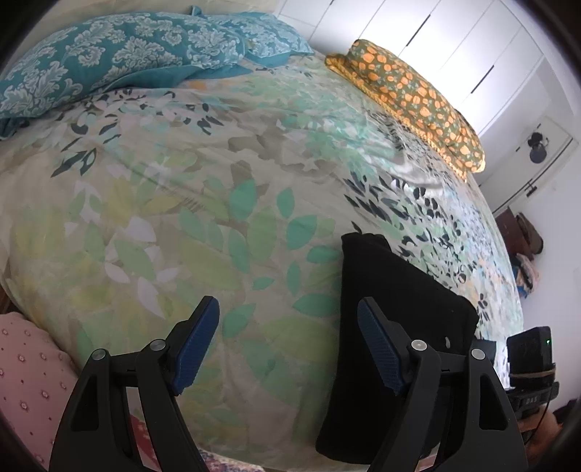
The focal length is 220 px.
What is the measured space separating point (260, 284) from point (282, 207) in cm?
10.7

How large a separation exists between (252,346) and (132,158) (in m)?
0.253

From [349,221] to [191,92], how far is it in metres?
0.381

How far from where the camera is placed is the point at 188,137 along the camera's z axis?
0.274m

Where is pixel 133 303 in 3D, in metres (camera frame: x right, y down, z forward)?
(-0.122, 0.050, 0.143)

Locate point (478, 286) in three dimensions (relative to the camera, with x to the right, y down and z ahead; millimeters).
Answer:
(496, 119, 417)

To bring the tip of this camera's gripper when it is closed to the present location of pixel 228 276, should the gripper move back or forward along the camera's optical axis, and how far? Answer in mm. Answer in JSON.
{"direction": "forward", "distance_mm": 65}

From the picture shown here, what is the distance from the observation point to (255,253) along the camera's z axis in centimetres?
22.0

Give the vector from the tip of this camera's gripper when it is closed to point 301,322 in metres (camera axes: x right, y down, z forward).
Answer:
(0.013, 0.042, 0.067)

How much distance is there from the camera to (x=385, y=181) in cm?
45.2

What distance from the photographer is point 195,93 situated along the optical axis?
0.340 meters

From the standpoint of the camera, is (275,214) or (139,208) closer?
(139,208)

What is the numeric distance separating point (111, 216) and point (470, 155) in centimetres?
133.8

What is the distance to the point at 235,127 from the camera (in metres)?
0.328

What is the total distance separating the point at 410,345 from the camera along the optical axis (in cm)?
6.7

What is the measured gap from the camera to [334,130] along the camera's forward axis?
1.536ft

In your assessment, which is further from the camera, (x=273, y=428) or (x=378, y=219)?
(x=378, y=219)

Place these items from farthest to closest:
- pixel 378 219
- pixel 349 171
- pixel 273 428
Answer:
pixel 349 171 → pixel 378 219 → pixel 273 428

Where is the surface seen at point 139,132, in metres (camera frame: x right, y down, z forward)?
(-0.208, -0.153, 0.239)

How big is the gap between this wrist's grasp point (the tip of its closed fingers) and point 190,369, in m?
0.073

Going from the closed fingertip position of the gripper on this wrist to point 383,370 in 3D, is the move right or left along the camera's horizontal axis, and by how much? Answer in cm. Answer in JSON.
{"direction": "right", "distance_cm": 3.8}

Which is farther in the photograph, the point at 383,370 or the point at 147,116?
the point at 147,116

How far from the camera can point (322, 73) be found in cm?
80.4

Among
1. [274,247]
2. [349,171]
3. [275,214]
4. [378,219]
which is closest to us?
[274,247]

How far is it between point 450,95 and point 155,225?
236.5cm

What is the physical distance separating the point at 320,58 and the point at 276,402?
1.505m

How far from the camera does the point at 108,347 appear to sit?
0.370ft
